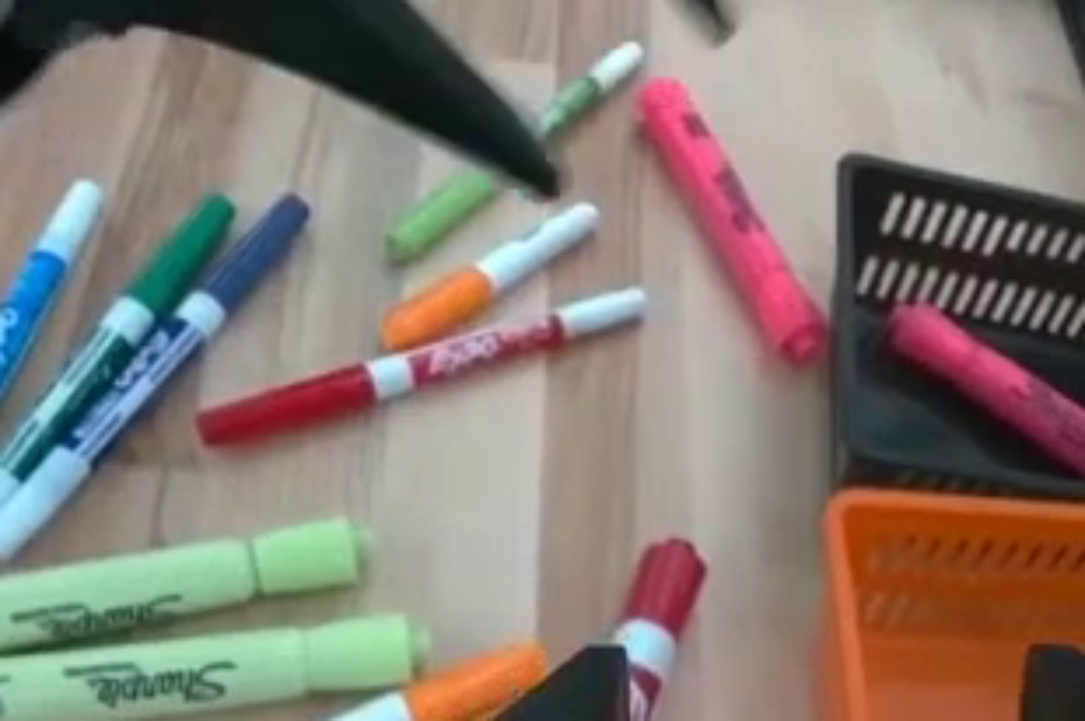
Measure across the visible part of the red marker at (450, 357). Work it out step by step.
Physical size ≈ 13.3 cm
Edges: (201, 436), (642, 297)
Apparent size = sqrt((642 - 201)^2 + (436 - 297)^2) = 462 px
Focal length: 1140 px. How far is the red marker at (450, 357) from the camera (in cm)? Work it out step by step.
Depth = focal length * physical size / apparent size = 1140 * 13.3 / 462 = 32.8 cm
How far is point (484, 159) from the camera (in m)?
0.190
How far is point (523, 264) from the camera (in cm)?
35.2
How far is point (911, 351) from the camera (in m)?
0.367
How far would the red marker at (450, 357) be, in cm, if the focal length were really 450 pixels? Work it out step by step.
Depth = focal length * physical size / apparent size = 450 * 13.3 / 462 = 13.0 cm
